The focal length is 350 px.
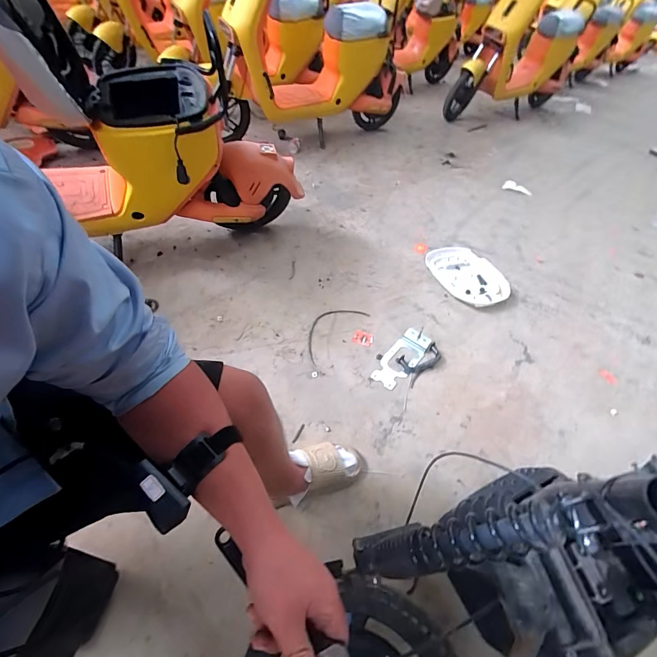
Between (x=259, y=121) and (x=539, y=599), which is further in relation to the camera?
(x=259, y=121)

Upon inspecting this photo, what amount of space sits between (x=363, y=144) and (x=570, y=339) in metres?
1.703

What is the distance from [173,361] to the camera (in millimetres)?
393

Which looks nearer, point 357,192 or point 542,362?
point 542,362

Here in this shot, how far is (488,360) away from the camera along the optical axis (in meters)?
1.210

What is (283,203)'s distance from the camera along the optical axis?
1.493 m

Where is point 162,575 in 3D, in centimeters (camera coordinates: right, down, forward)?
(-34.9, 51.9, 74.3)

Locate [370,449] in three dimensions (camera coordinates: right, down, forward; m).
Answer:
(0.116, 0.332, 0.971)

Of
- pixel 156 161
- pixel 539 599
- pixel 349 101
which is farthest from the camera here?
pixel 349 101

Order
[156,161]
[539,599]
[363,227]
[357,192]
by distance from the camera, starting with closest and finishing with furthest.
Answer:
1. [539,599]
2. [156,161]
3. [363,227]
4. [357,192]

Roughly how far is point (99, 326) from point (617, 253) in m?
2.184

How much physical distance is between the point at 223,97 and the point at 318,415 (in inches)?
37.74

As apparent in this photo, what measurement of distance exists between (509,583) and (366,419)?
55.7 centimetres

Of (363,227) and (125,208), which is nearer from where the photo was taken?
(125,208)

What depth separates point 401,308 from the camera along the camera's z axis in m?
1.357

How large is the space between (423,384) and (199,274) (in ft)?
3.050

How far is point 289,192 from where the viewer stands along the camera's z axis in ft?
4.704

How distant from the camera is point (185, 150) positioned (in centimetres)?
101.2

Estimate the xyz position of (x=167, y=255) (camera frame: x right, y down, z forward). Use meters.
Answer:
(-0.657, -0.299, 1.437)

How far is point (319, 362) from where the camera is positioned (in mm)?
1156

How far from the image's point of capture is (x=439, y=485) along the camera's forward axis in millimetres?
916

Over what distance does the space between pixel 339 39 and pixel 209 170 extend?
147.5cm

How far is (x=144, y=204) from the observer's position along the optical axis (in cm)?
116.6
